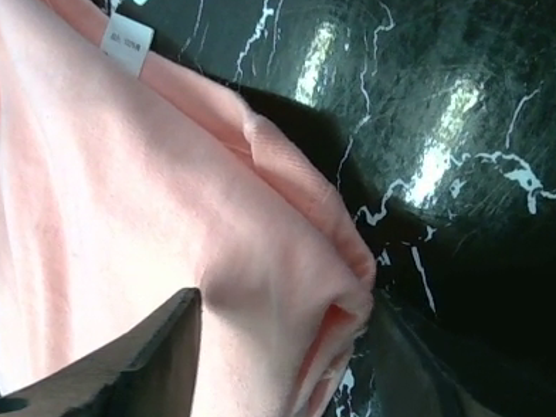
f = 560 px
farther one between pixel (238,329) and pixel (91,281): pixel (91,281)
larger camera distance pixel (518,302) or pixel (185,156): pixel (185,156)
viewer distance to pixel (146,210): 167 mm
pixel (387,158) range from camera: 141 mm
point-to-point distance pixel (146,210)–pixel (238,329): 47 mm
Euclidean distance pixel (91,281) to pixel (185,156): 71 mm
